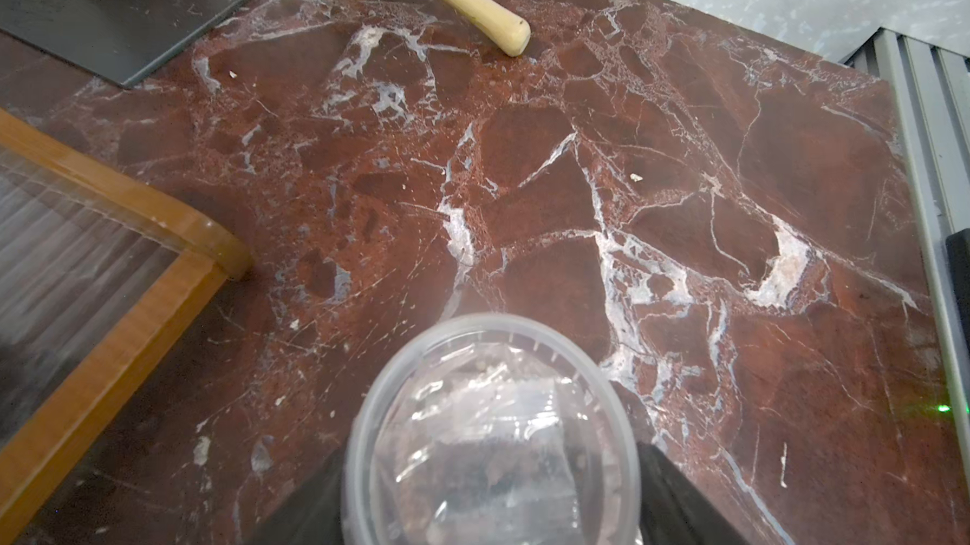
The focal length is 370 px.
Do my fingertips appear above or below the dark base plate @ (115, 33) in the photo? Below.
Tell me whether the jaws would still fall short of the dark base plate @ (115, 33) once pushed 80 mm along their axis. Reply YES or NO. YES.
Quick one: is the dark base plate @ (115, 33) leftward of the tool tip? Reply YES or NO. YES.
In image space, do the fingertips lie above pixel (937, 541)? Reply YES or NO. YES.
